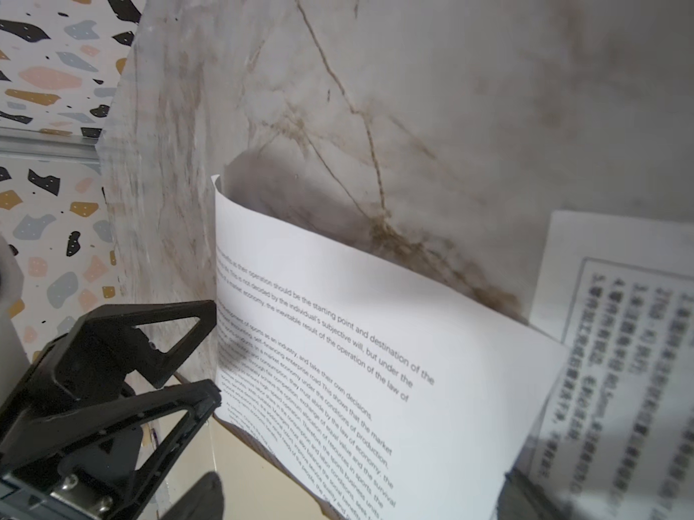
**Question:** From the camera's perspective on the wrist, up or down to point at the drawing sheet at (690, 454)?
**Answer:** Up.

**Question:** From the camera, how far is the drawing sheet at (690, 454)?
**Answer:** 2.6 in.

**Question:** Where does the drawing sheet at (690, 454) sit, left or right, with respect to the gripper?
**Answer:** Right.

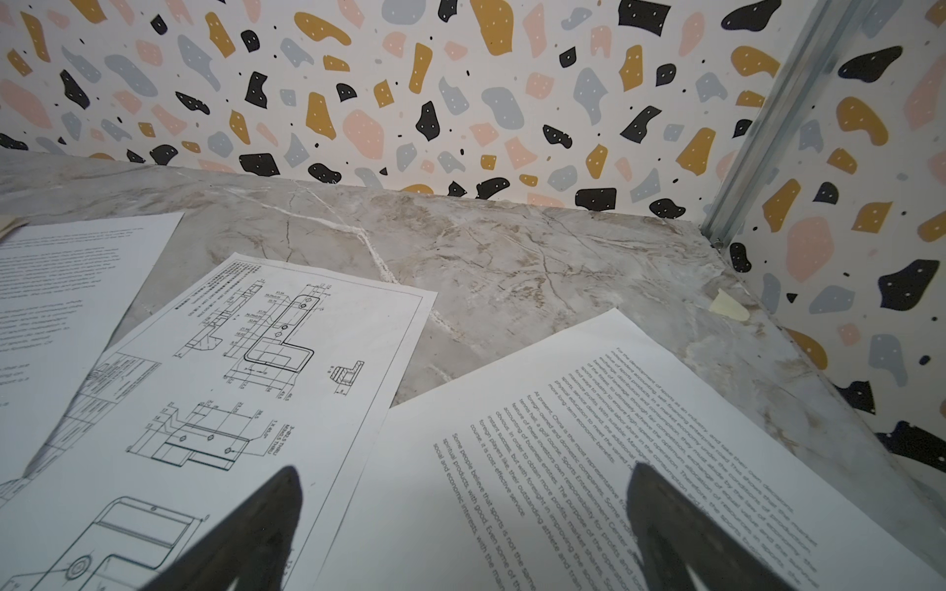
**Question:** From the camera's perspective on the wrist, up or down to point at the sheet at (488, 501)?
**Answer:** Down.

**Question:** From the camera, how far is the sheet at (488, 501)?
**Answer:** 6.9 in.

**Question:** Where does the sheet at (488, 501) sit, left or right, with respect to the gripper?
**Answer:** Right.

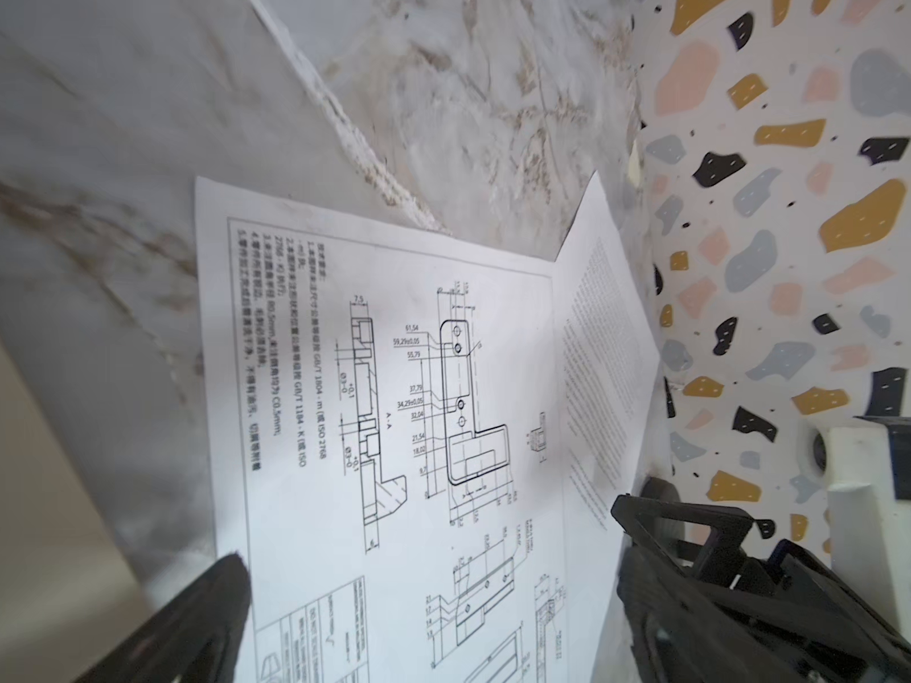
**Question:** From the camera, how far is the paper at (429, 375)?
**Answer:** 6.6 in.

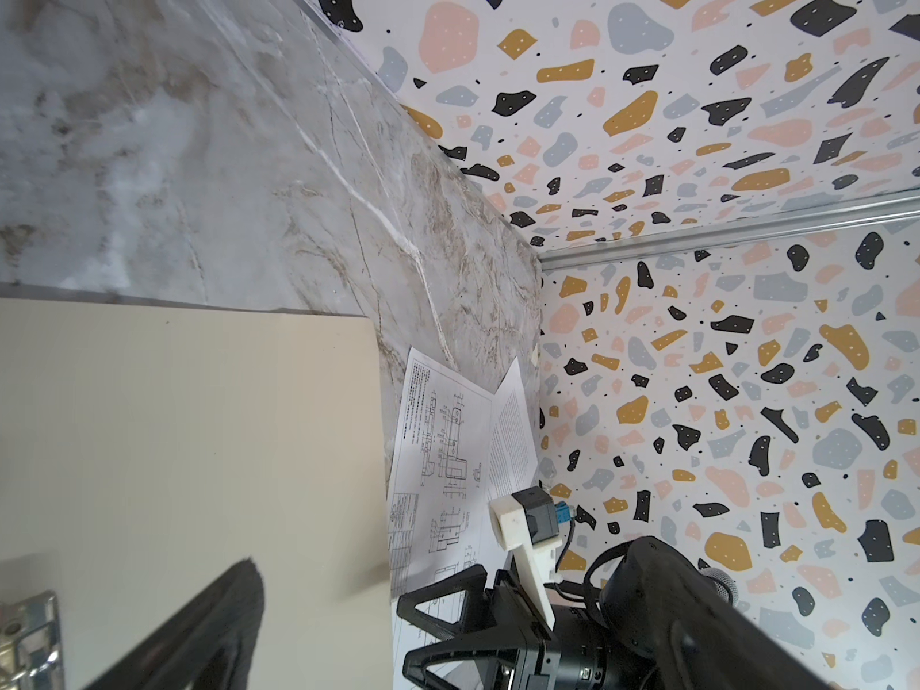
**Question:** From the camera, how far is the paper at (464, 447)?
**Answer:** 17.8 in.

